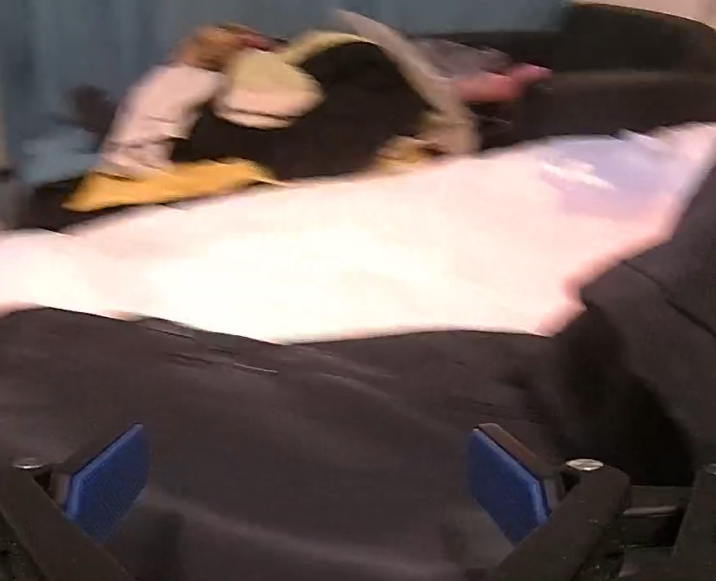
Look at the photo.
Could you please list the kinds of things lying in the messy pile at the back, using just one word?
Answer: Fabrics
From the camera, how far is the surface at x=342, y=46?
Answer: Around 1.183 meters
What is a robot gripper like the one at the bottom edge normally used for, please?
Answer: It is normally used for grasping and holding objects.
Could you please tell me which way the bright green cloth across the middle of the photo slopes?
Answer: The cloth there is white, not green; it slopes up to the right.
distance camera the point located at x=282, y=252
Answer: Around 0.485 meters
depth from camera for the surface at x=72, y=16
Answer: Around 1.229 meters
